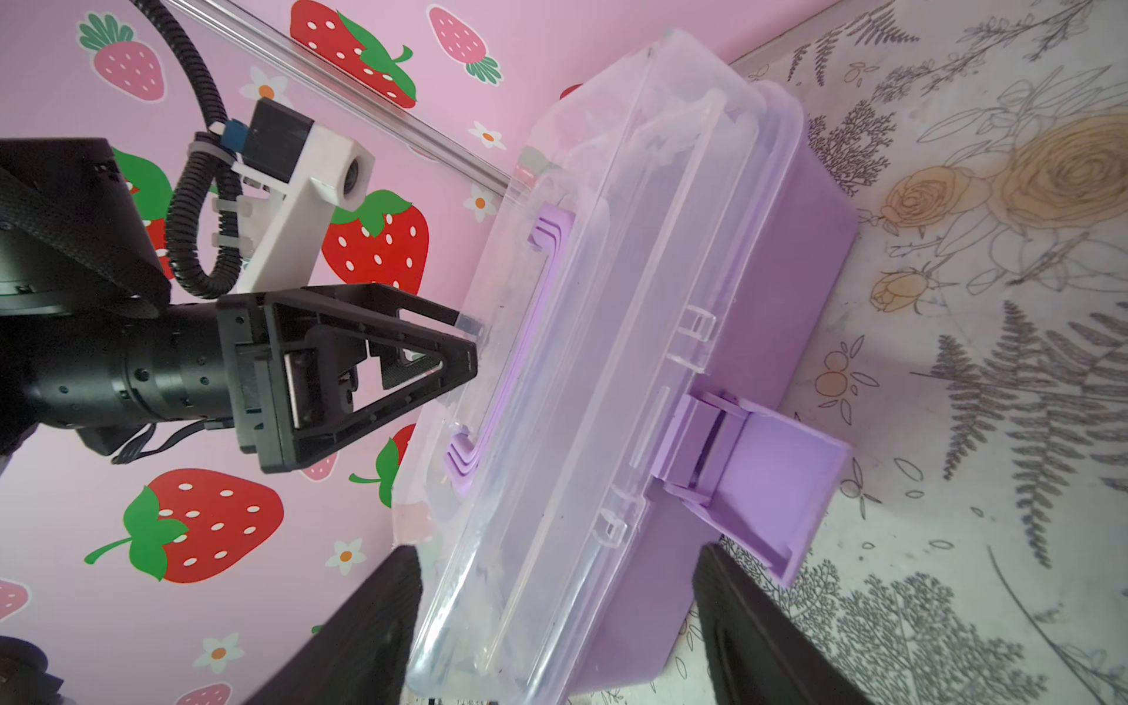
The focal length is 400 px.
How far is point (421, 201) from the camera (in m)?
0.69
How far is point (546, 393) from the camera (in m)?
0.14
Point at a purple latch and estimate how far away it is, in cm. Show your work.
Location: (749, 468)
Endpoints: (719, 530), (772, 411)
Size in pixels = sqrt((772 - 719)^2 + (530 - 411)^2) = 130 px
Actual size: about 4.5 cm
Depth = focal length * actual size / size in pixels = 400 * 4.5 / 130 = 13.8 cm
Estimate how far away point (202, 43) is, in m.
0.53
